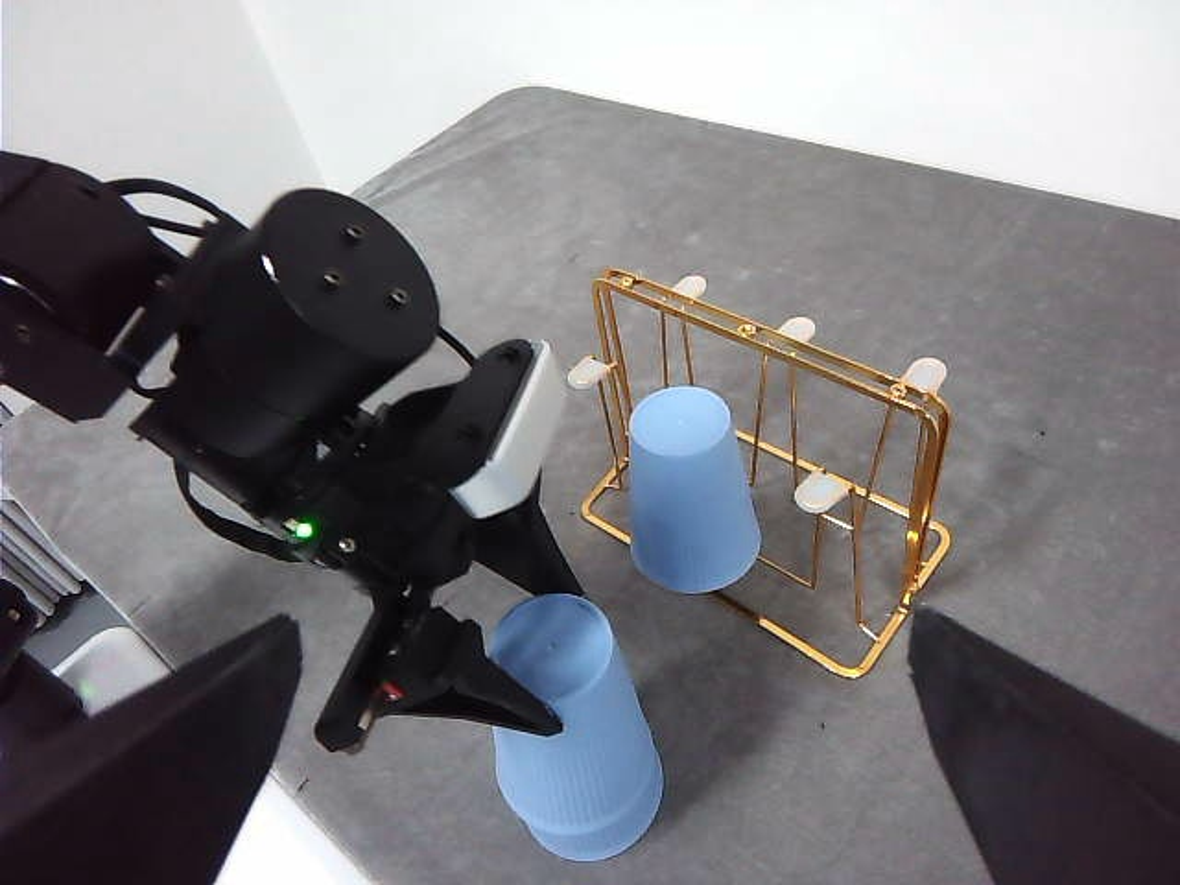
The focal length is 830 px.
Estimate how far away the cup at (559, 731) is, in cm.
37.6
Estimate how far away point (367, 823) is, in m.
0.484
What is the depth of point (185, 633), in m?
0.598
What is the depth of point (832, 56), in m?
0.831
